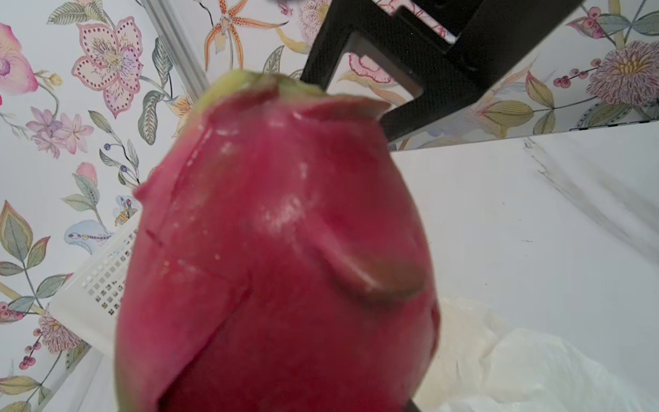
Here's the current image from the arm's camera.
When you look at this picture and think about how far things are from the camera, which would you say is nearer, the surface at (182, 94) or the surface at (525, 376)? Answer in a sentence.
That's the surface at (525, 376).
Can you tell how far the surface at (519, 26) is from the camera? Tell me briefly.
Maybe 4.7 inches.
is the camera less than 15 inches away from the surface at (268, 47)
Answer yes or no.
No.
Estimate the distance between the camera and the surface at (36, 328). Tell me briefly.
19.3 inches or so.
Depth to the surface at (121, 77), please. Tell me briefly.
About 24.3 inches.
